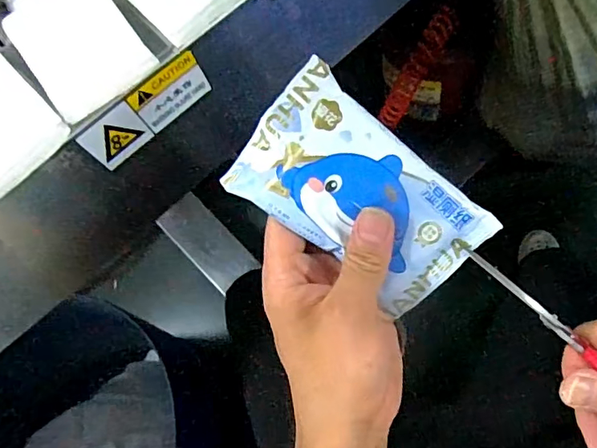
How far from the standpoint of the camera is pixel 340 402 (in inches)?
10.16

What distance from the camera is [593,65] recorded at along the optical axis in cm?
64.7

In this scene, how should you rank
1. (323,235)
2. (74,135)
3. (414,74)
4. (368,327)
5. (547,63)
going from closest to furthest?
1. (368,327)
2. (323,235)
3. (74,135)
4. (547,63)
5. (414,74)

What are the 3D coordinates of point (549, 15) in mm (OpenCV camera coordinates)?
(321, -265, 613)

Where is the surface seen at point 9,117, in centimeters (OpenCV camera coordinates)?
(-18.6, -6.9, 35.9)

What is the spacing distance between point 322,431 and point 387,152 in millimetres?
153

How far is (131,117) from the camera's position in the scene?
0.394m

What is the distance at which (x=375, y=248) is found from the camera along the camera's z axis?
0.274 m

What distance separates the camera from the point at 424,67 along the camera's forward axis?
40.78 inches

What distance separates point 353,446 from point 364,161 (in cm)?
15.3

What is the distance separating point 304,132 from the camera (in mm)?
277

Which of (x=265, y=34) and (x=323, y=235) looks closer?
(x=323, y=235)

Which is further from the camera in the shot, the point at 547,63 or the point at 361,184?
the point at 547,63

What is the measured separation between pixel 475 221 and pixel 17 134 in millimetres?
295

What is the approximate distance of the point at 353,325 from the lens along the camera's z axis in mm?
258

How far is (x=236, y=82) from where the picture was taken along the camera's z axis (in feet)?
1.450

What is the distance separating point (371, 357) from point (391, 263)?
5.8 centimetres

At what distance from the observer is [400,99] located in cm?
110.2

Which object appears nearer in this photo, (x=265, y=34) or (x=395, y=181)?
(x=395, y=181)

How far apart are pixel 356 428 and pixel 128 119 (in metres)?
0.273

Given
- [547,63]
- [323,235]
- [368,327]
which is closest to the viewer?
[368,327]

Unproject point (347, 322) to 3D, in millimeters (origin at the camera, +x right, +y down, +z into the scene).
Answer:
(27, 51, 258)

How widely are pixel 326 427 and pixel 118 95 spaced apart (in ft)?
0.867
